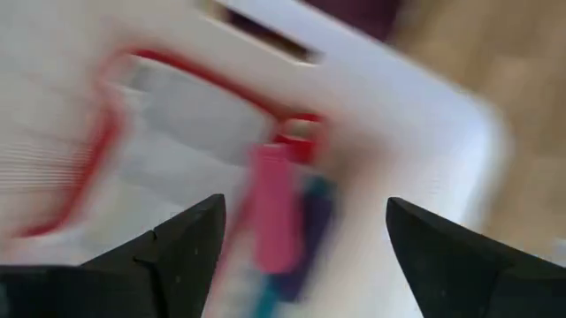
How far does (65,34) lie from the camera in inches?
8.20

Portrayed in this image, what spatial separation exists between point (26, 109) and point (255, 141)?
17.3 centimetres

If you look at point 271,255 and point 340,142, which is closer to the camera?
point 271,255

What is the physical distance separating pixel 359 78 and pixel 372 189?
102mm

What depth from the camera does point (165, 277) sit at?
62mm

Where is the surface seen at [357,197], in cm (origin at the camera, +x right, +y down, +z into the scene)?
(6.6, 3.3, 26.1)

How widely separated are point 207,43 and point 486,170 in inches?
8.18

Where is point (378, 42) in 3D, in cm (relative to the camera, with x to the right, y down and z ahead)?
(11.5, -14.6, 34.9)

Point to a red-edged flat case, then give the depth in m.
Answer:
[133,132], 0.251 m

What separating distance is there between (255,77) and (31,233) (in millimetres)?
230

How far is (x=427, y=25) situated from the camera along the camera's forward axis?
15.33 inches

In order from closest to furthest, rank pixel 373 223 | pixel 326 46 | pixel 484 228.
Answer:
pixel 326 46
pixel 373 223
pixel 484 228

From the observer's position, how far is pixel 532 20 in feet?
1.34

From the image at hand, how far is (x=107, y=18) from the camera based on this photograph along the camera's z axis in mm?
231

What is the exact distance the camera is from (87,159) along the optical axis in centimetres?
25.8

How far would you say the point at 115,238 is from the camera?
0.24 m

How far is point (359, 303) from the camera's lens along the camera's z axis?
188 millimetres

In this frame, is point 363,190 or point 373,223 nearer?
point 373,223

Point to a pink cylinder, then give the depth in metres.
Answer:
(275, 212), 0.241 metres
